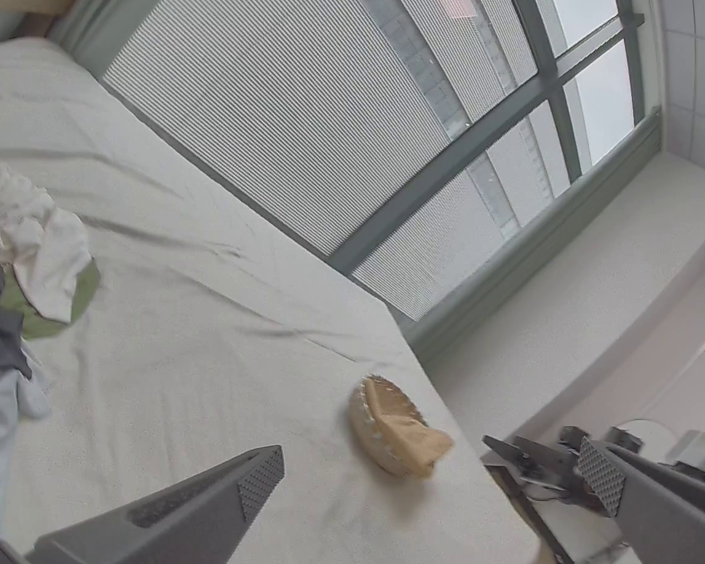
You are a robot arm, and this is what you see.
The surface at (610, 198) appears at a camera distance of 183 cm.
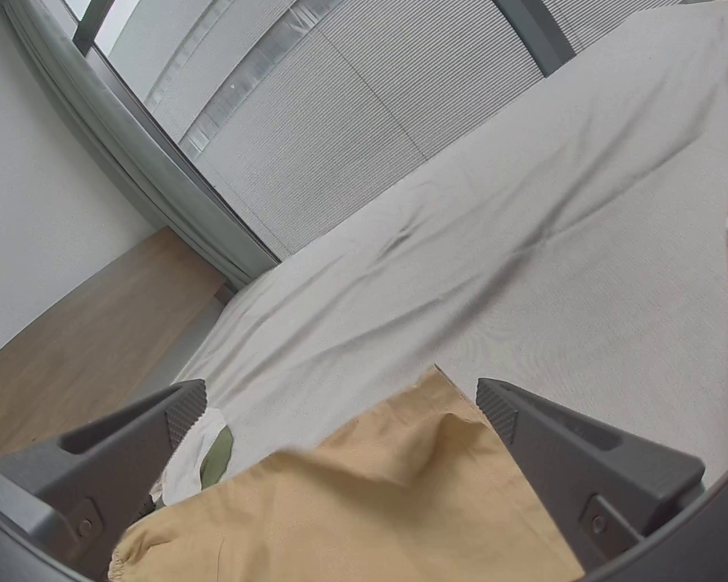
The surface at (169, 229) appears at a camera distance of 114 cm.
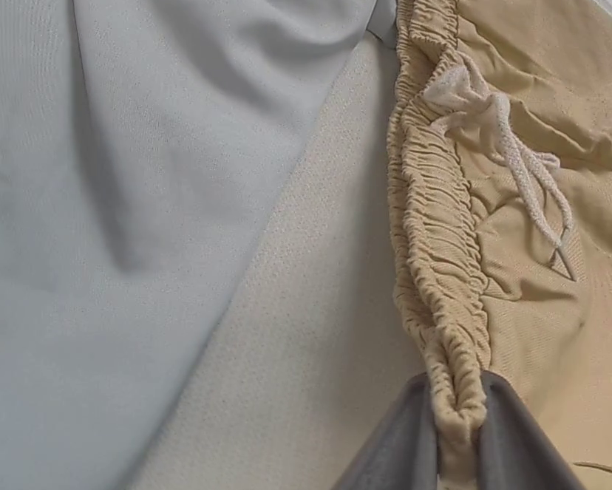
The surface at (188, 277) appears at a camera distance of 13 cm.
